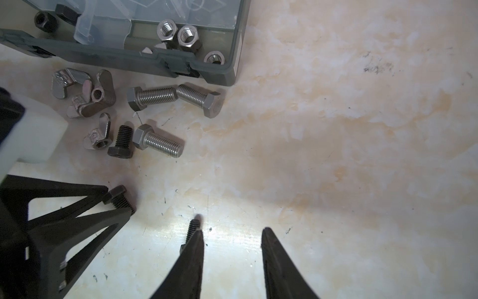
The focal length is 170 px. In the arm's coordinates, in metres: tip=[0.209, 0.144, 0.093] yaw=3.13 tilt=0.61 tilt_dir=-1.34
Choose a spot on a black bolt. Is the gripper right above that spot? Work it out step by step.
Black bolt: pixel (120, 151)
Spot straight below the gripper: (248, 207)
Error right in the picture ≈ -0.142 m
Error up in the picture ≈ 0.055 m
Picture right, in the arm's axes = (cos(yaw), sin(yaw)) = (cos(3.13), sin(3.13)) = (-1.000, 0.012)
Picture up, in the arm's axes = (-sin(yaw), cos(yaw)) = (-0.012, -1.000)
Move = error right × picture right + error up × picture up = -0.142 × (-1.000, 0.012) + 0.055 × (-0.012, -1.000) = (0.141, -0.057) m
Goal = tip + move = (0.209, 0.144) + (0.141, -0.057) = (0.350, 0.087) m
Distance to move = √(0.141² + (-0.057)²) = 0.152 m
Lined up (within 0.02 m)? 0.152 ≥ 0.02, so no
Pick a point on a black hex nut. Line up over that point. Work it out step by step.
Black hex nut: pixel (45, 21)
Spot straight below the gripper: (248, 207)
Error right in the picture ≈ -0.264 m
Error up in the picture ≈ 0.216 m
Picture right, in the arm's axes = (cos(yaw), sin(yaw)) = (cos(3.13), sin(3.13)) = (-1.000, 0.012)
Picture up, in the arm's axes = (-sin(yaw), cos(yaw)) = (-0.012, -1.000)
Move = error right × picture right + error up × picture up = -0.264 × (-1.000, 0.012) + 0.216 × (-0.012, -1.000) = (0.261, -0.219) m
Goal = tip + move = (0.209, 0.144) + (0.261, -0.219) = (0.470, -0.075) m
Distance to move = √(0.261² + (-0.219)²) = 0.341 m
Already lined up (within 0.02 m)? 0.341 ≥ 0.02, so no
